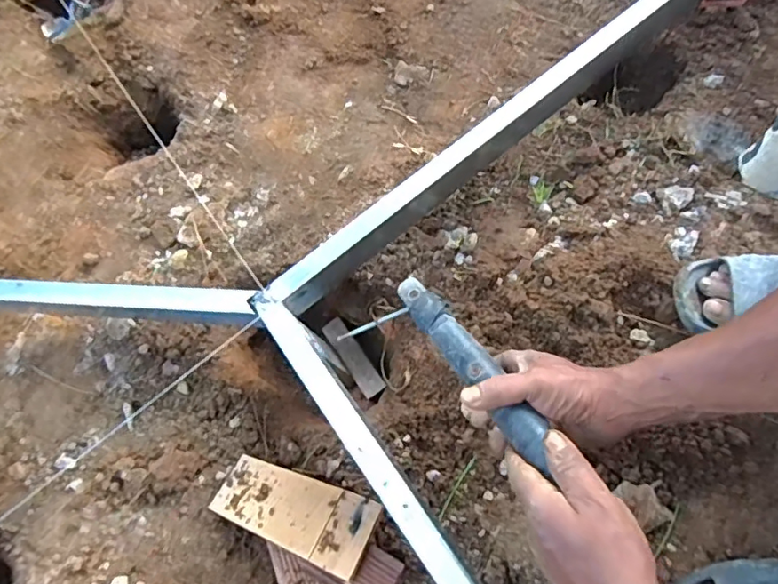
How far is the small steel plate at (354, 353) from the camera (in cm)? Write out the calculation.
Edges: (330, 321), (379, 396)
True size ≈ 13.1 cm
Size in pixels = √((379 − 330)² + (396 − 321)²) = 90 px
Focal length ≈ 550 px
Depth = focal length × true size / size in pixels = 550 × 13.1 / 90 = 80.1 cm
